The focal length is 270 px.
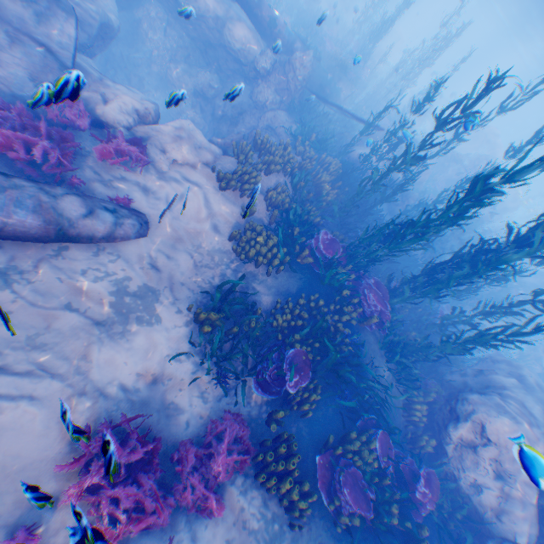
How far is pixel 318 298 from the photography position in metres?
8.61

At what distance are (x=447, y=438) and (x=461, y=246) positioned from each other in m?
5.80

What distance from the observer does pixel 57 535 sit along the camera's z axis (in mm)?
4090

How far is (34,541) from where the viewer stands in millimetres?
3805

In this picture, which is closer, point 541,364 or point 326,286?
point 326,286

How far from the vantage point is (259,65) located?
1307 centimetres

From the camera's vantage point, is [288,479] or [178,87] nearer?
[288,479]

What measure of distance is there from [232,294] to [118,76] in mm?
14959

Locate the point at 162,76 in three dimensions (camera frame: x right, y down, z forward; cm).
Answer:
(-627, -1121, 1562)

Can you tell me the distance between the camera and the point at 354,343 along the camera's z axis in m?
8.00

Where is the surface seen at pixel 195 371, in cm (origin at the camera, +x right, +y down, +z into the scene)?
(-178, 234, 638)

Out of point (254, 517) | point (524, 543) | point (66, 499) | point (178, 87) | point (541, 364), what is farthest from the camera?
point (541, 364)

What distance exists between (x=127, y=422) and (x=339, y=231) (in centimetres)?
1002

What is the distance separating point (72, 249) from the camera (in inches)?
231

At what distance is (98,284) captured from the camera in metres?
5.88

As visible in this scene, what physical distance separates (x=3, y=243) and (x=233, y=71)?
1511 centimetres

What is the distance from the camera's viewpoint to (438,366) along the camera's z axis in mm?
10992

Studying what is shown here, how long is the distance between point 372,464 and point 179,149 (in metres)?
10.0

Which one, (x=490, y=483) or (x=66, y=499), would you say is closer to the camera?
(x=66, y=499)

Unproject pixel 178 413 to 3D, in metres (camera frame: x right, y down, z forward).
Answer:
(-1.97, 2.99, 5.75)

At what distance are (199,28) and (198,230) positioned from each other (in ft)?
44.2

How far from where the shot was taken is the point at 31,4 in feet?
22.7

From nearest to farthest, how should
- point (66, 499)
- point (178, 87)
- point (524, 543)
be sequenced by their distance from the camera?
point (66, 499)
point (524, 543)
point (178, 87)
